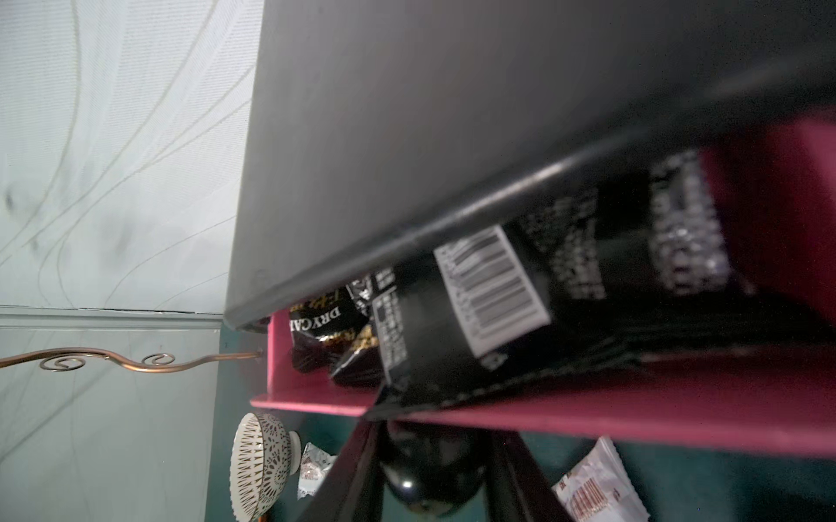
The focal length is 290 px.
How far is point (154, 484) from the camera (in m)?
0.59
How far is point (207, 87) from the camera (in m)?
0.28
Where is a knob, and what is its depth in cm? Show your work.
Pixel: (425, 479)
Opposite edges: (381, 464), (483, 476)
Span in pixels = √((483 − 381)² + (476 − 464)²) = 103 px
Physical span ≈ 2.6 cm
Distance from the camera = focal length × physical span ÷ span in pixels = 290 × 2.6 ÷ 103 = 7.3 cm
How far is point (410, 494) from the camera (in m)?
0.07
